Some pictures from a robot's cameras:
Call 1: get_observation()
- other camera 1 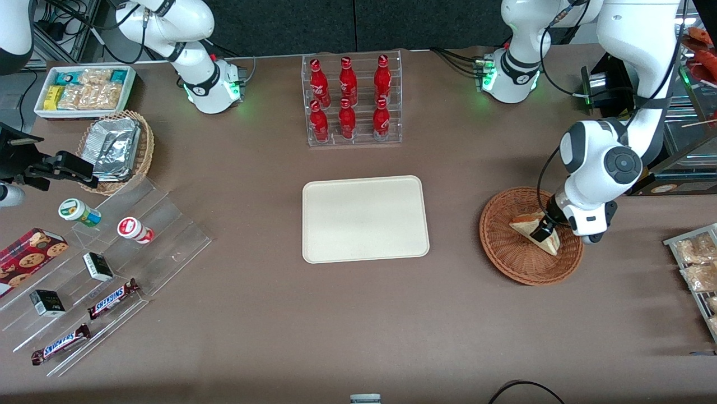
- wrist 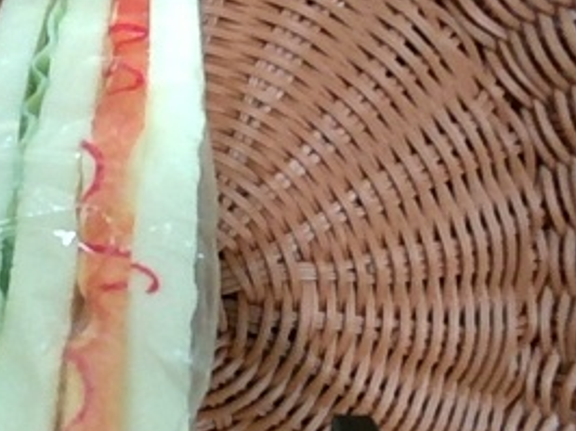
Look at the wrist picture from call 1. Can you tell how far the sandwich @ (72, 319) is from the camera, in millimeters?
142
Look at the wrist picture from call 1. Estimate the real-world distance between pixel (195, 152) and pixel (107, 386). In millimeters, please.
49
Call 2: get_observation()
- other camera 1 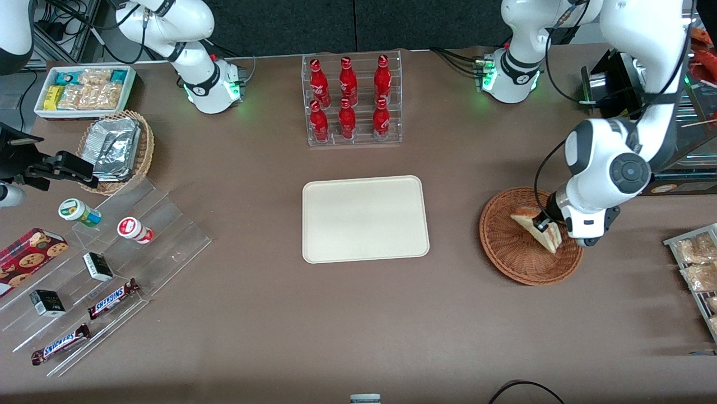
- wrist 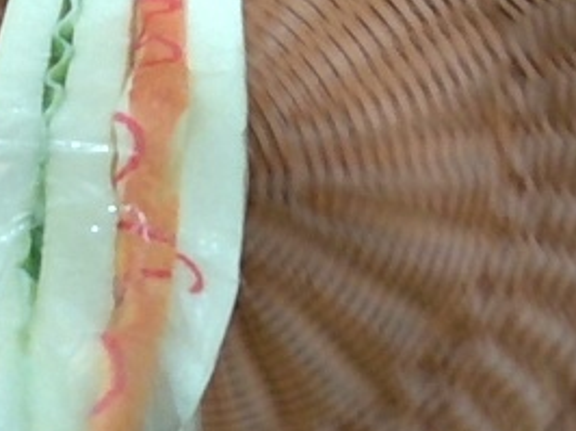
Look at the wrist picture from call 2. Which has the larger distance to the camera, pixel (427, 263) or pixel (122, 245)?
pixel (427, 263)
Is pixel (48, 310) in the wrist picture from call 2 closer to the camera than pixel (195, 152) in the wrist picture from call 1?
Yes.
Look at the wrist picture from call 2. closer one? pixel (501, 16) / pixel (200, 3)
pixel (200, 3)
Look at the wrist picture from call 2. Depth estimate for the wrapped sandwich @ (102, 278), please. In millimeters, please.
137
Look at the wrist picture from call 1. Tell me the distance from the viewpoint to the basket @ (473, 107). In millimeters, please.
236
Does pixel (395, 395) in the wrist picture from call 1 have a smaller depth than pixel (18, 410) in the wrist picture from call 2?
No.
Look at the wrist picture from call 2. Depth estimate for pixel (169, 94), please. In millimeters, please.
154
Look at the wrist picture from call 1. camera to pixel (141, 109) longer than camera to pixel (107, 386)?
Yes.
